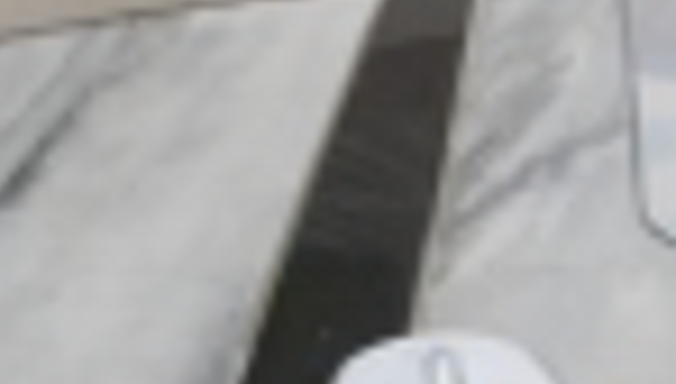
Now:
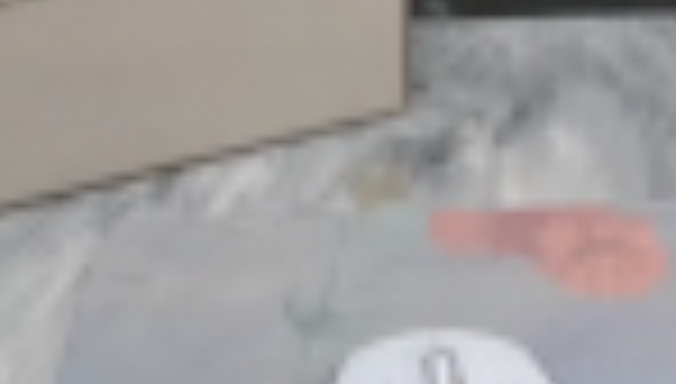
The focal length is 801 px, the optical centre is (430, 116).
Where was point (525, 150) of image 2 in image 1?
out of view
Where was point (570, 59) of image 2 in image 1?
out of view
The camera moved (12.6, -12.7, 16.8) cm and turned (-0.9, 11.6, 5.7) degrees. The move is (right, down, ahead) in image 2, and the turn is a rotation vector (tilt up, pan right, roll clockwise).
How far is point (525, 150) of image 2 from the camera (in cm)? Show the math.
Match in image 1: out of view, so can't triangulate
Depth by eye ≈ 31.1 cm
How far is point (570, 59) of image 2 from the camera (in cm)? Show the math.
Match in image 1: out of view, so can't triangulate
Depth by eye ≈ 36.9 cm
